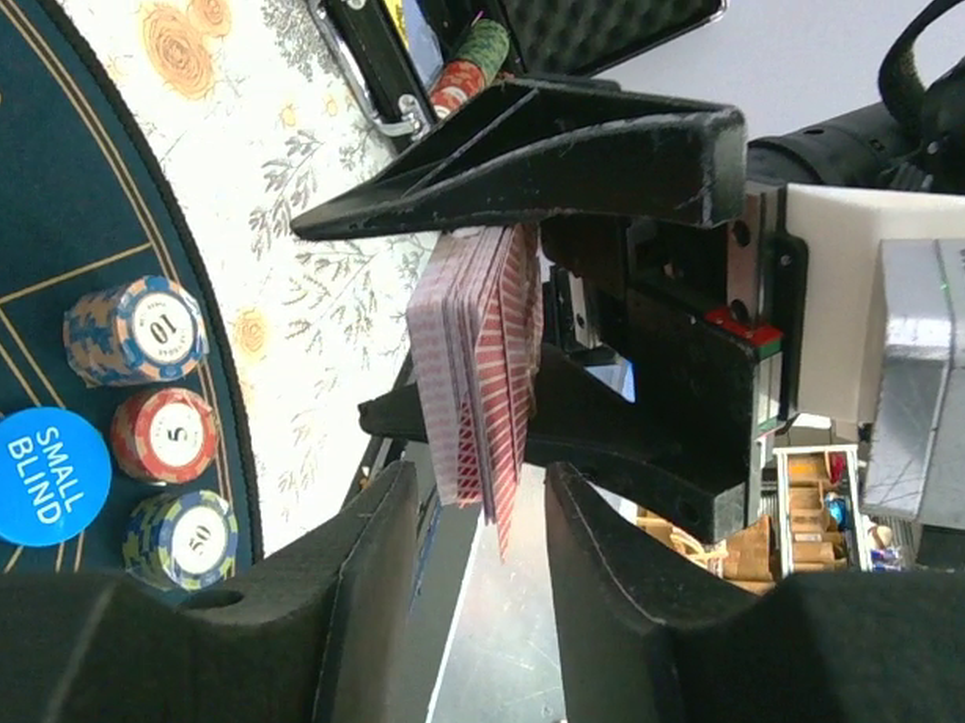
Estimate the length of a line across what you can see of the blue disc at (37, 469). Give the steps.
Physical span ~ 4.9 cm
Edges: (37, 407), (37, 546)
Apparent span = 546 - 407 = 139 px
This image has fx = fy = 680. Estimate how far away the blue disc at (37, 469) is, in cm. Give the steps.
Distance from the camera = focal length * physical span / apparent span = 680 * 4.9 / 139 = 24.0 cm
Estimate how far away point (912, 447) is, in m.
0.113
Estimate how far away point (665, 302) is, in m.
0.183
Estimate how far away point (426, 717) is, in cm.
46.4
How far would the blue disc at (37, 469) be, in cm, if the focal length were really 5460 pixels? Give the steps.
Distance from the camera = focal length * physical span / apparent span = 5460 * 4.9 / 139 = 192.5 cm
